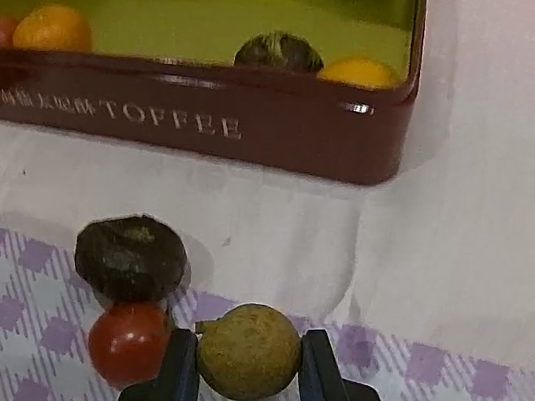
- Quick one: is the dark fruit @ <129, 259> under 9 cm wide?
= yes
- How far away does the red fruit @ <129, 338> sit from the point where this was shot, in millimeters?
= 142
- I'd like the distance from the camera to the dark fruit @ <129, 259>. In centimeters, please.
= 15.0
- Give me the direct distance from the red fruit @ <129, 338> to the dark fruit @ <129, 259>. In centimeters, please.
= 2.5
